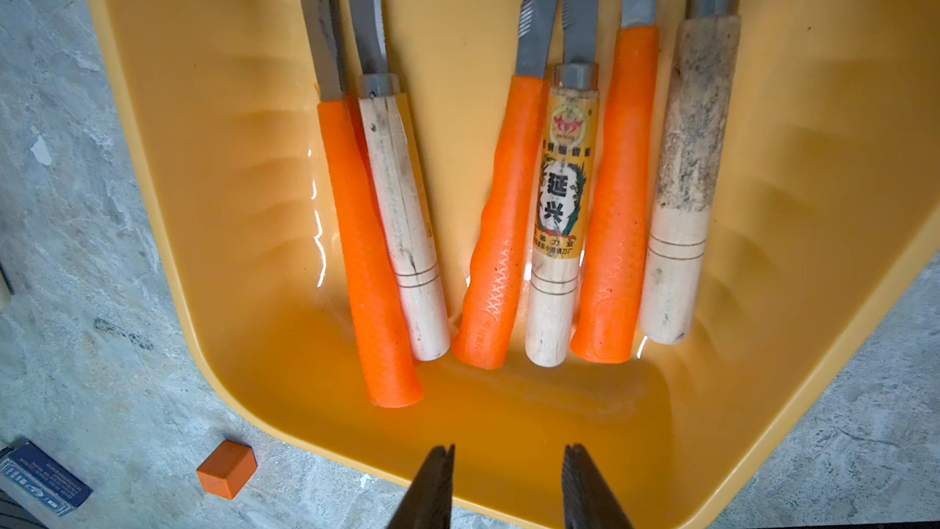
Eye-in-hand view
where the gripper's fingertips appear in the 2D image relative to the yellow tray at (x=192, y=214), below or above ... Below
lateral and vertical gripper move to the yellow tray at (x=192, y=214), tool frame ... Left by 12.9 centimetres; up by 3.4 centimetres
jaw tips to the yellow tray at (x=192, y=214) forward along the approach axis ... 8.0 centimetres
